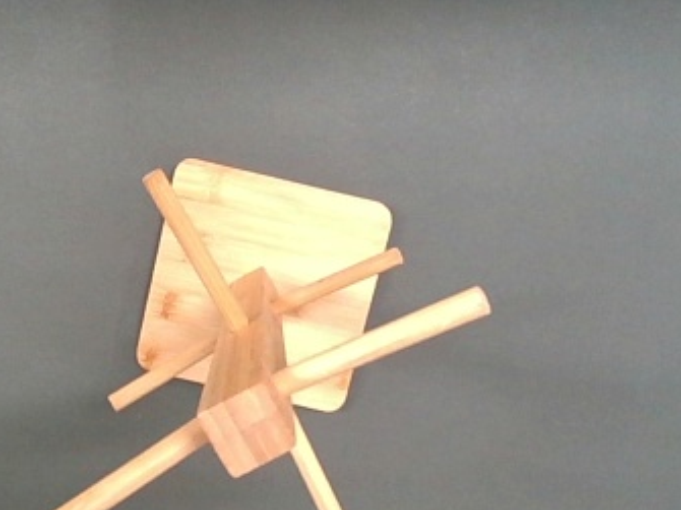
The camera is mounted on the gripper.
Operator: How far is the spot at (373, 17) from where the picture was taken? Use a full sentence.
Robot: Along the camera's viewing axis, the spot at (373, 17) is 59.2 cm out.
Operator: the depth at the spot at (5, 315)? Use a full sentence.
Robot: In camera coordinates, the spot at (5, 315) has a depth of 57.7 cm.
Operator: What distance is the spot at (216, 192) from the camera at? Use a full sentence.
Robot: From the viewpoint of this photo, the spot at (216, 192) is 58.4 cm away.
Operator: At what distance from the camera does the spot at (383, 19) appear? Use a full sentence.
Robot: The spot at (383, 19) appears at a camera distance of 59.3 cm.
Operator: In this picture, how far from the camera is the spot at (517, 124)? Use a full sentence.
Robot: In this image, the depth of the spot at (517, 124) is roughly 60.9 cm.
Operator: How distant is the spot at (517, 124) from the spot at (216, 192)? Use a full sentence.
Robot: In the real scene, the spot at (216, 192) and the spot at (517, 124) are separated by 22.7 cm, point to point.
